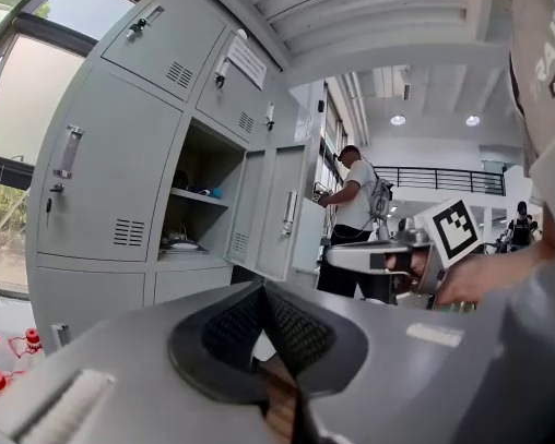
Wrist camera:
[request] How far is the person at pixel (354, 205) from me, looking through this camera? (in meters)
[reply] About 1.164m.
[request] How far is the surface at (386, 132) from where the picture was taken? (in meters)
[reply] About 5.013m.
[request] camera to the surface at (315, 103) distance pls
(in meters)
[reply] About 2.149m.
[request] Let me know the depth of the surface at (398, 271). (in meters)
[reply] About 0.179m.
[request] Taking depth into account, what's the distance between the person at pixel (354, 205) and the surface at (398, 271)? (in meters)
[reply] About 1.087m.
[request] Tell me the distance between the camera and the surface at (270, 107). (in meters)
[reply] About 0.649m.
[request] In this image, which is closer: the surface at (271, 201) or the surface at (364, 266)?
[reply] The surface at (364, 266).
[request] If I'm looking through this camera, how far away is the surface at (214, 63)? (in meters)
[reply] About 0.377m.
